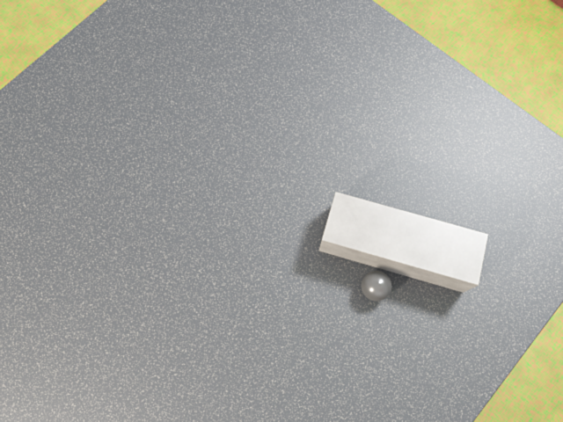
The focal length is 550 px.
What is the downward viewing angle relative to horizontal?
~73 deg
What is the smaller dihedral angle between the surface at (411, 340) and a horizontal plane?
~0 deg
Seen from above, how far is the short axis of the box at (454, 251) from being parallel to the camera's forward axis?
~17 deg
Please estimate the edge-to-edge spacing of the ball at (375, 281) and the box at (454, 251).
~11 mm
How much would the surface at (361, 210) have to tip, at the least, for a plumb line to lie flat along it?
~90 deg
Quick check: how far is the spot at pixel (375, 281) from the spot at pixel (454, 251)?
~130 mm
